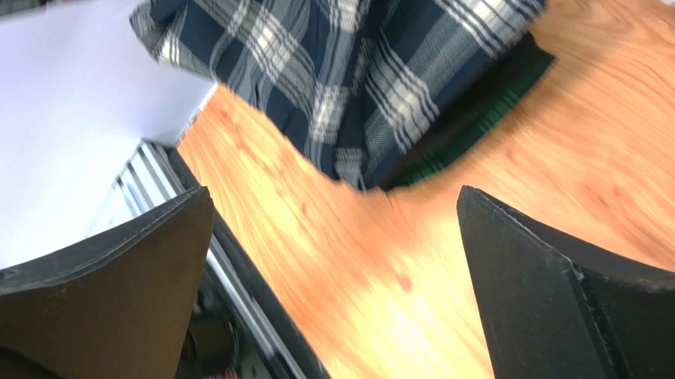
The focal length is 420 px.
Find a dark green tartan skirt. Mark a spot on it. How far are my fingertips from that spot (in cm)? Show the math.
Where the fingertips would meet: pixel (333, 199), depth ≈ 14.9 cm
Dark green tartan skirt: pixel (472, 127), depth ≈ 35.7 cm
Ahead = object depth − fingertip depth = 35.7 − 14.9 = 20.8 cm
Right of the fingertips ≈ 11.7 cm
Down from the fingertips ≈ -3.7 cm
Total distance = √(ahead² + right² + down²) = √(20.8² + 11.7² + (-3.7)²) = 24.1 cm
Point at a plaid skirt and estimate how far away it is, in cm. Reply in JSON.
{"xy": [344, 25], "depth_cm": 27.6}
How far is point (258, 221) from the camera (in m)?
0.47
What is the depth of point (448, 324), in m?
0.34
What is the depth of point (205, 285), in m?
0.48
